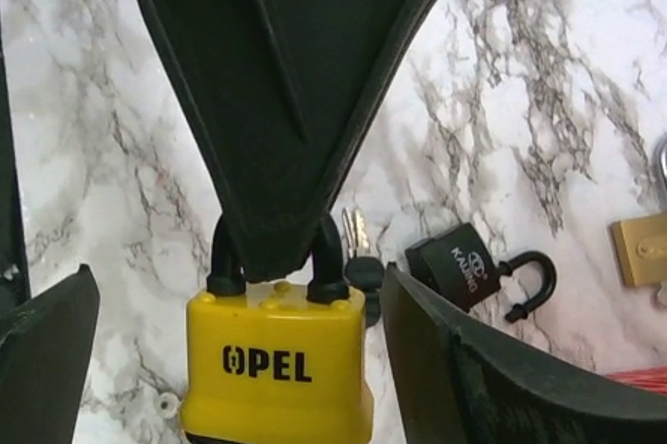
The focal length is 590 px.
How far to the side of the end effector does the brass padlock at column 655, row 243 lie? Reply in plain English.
I'd say 0.304 m to the right.
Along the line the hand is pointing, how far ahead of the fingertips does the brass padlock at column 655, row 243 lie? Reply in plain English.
About 0.179 m along the axis.
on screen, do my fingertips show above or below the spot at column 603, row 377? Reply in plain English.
In the camera image, the fingertips are above the spot at column 603, row 377.
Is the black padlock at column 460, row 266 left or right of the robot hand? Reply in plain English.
Right, no doubt.
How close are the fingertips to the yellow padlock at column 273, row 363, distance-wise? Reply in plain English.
approx 0.022 m
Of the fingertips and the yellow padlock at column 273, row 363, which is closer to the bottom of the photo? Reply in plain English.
The yellow padlock at column 273, row 363 is nearer the bottom of the photo than the fingertips.
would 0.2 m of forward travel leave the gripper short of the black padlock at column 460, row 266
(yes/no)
no
